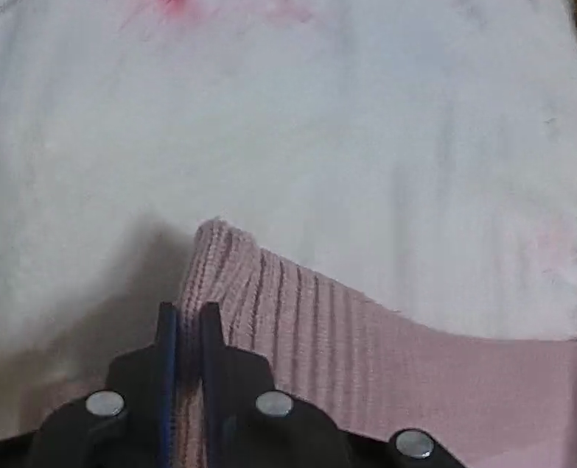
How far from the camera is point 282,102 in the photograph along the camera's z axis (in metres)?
0.188

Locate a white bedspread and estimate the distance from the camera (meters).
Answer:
(38, 93), 0.116 meters

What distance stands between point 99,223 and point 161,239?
0.069 ft

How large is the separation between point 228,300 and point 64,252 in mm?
53

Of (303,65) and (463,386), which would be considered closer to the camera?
(303,65)

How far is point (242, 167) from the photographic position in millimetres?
167

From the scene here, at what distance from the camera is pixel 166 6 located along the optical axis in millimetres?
155

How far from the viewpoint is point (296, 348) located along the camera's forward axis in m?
0.160

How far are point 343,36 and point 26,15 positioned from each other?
0.543 feet

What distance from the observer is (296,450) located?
65mm

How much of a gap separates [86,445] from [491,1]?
53.2 centimetres

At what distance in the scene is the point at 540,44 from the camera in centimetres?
51.4

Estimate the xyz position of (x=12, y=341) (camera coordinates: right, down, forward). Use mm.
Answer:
(-72, 30, 102)

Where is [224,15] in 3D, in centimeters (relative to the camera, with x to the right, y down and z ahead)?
(-2.4, -9.3, 17.5)

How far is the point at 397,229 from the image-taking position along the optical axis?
229 mm

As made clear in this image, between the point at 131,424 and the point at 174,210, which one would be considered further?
the point at 174,210

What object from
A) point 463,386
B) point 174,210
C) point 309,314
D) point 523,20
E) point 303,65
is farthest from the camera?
point 523,20

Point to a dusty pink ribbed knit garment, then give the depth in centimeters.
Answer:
[370,358], 18.9 centimeters

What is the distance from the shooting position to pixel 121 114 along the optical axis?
0.445ft
